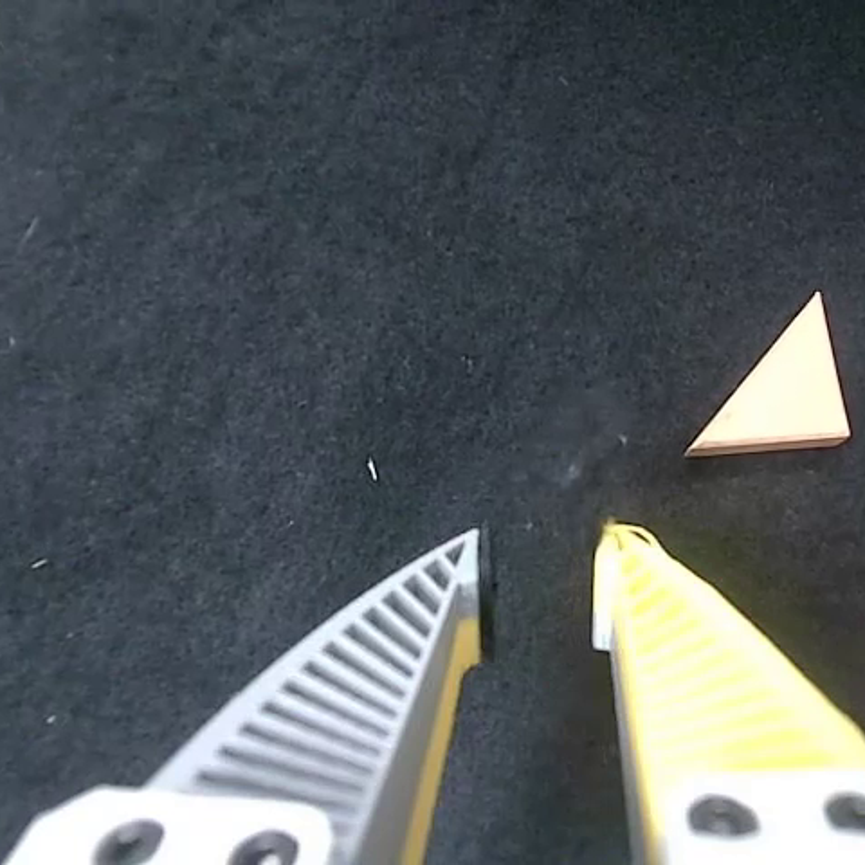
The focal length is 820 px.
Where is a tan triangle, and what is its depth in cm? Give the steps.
Location: (775, 402)
Edge pixels: (750, 372), (838, 444)
Size in the image = sqrt((838 - 750)^2 + (444 - 372)^2) = 114 px
Physical size: about 2.4 cm
Depth = focal length * physical size / size in the image = 820 * 2.4 / 114 = 17.3 cm
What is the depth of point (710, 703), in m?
0.09
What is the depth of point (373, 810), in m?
0.08
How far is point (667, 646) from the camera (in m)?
0.10
